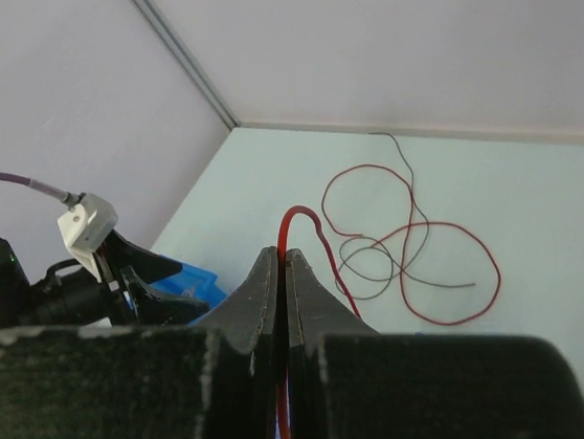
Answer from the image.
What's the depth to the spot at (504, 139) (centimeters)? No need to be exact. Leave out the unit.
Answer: 69
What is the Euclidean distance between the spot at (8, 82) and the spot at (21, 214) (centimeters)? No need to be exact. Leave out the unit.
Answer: 24
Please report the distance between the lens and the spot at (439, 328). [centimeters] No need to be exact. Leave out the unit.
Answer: 56
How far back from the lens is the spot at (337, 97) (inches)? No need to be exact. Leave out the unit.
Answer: 33
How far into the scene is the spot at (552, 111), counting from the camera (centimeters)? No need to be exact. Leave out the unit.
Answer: 63
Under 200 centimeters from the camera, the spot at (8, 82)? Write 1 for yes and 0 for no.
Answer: 1
